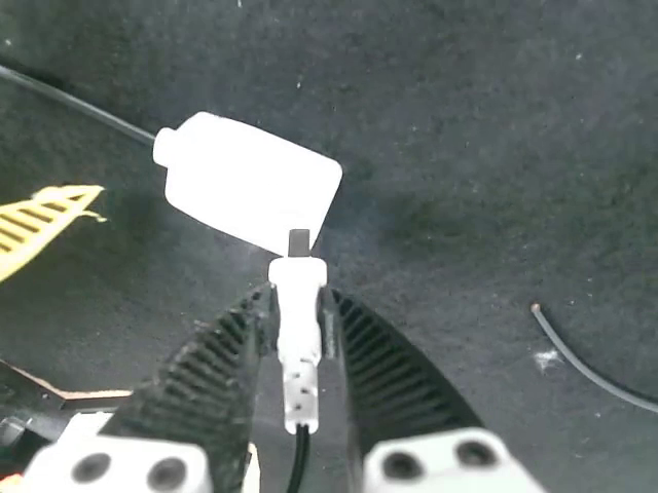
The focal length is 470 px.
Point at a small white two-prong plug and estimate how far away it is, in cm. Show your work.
Position in the image: (298, 307)
Edge pixels: (297, 258), (297, 425)
Apparent size = 425 − 258 = 167 px
Real size ≈ 4.5 cm
Depth = focal length × real size ÷ apparent size = 470 × 4.5 ÷ 167 = 12.7 cm
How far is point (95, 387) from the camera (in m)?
0.24
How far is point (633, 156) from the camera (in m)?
0.14
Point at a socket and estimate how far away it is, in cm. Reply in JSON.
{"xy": [251, 184], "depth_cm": 14.0}
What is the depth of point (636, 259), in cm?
15.5
